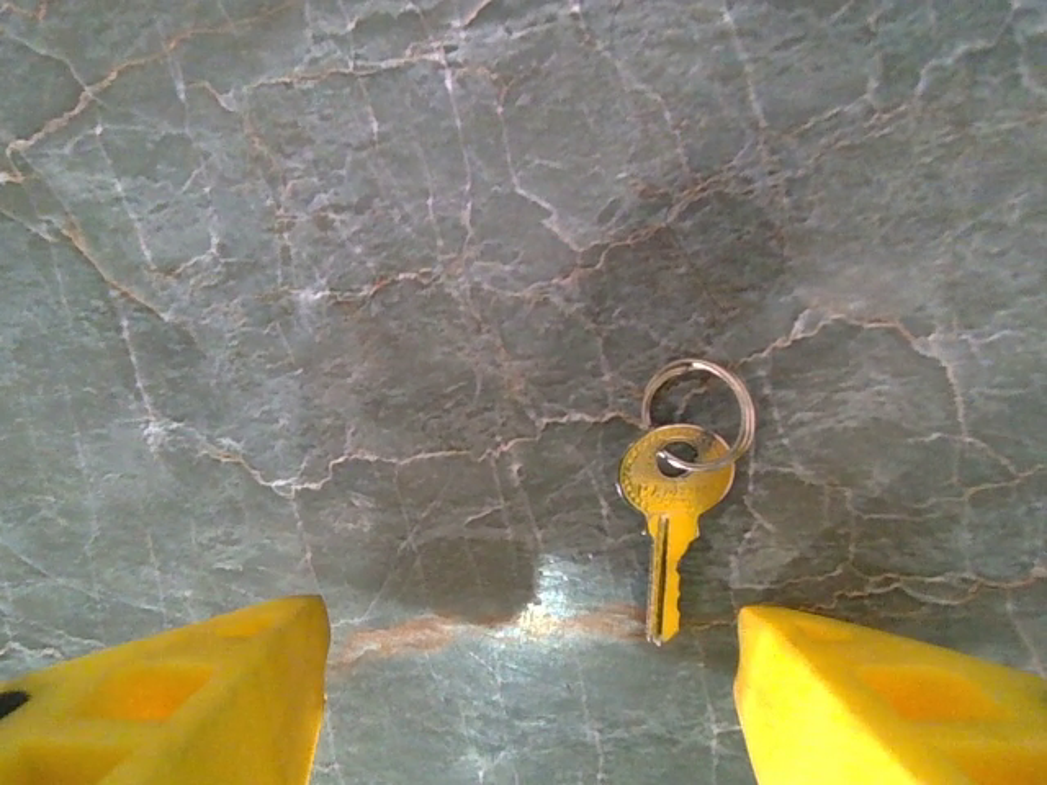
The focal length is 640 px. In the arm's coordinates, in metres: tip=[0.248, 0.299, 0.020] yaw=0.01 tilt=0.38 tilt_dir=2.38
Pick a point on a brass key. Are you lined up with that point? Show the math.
Brass key: pixel (668, 507)
Going straight down, the gripper lands at: (541, 610)
Gap right in the image ≈ 0.018 m
Gap up in the image ≈ 0.020 m
Image right, in the arm's axes = (cos(yaw), sin(yaw)) = (cos(0.01), sin(0.01)) = (1.000, 0.010)
Image up, in the arm's axes = (-sin(yaw), cos(yaw)) = (-0.010, 1.000)
Move = gap right · image right + gap up · image up = 0.018 · (1.000, 0.010) + 0.020 · (-0.010, 1.000) = (0.018, 0.020) m
Target = tip + move = (0.248, 0.299) + (0.018, 0.020) = (0.266, 0.319) m
Distance to move = √(0.018² + 0.020²) = 0.027 m
Lined up (within 0.02 m)? 0.027 ≥ 0.02, so no
